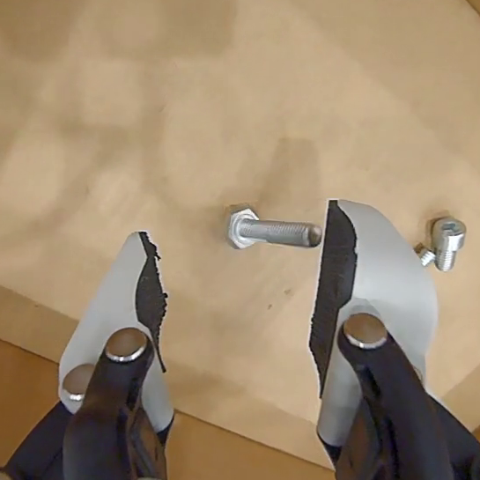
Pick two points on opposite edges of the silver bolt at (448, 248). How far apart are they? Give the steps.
Real size ≈ 2.2 cm
Endpoints: (448, 217), (448, 270)
Size in the image = 270 − 217 = 53 px
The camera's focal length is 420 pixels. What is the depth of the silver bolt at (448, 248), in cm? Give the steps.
Depth = focal length × real size / size in the image = 420 × 2.2 / 53 = 17.4 cm
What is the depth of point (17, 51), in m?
0.125
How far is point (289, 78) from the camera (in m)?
0.139
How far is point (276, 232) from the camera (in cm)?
14.1
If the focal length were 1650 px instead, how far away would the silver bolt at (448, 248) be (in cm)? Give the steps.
Depth = focal length × real size / size in the image = 1650 × 2.2 / 53 = 68.5 cm
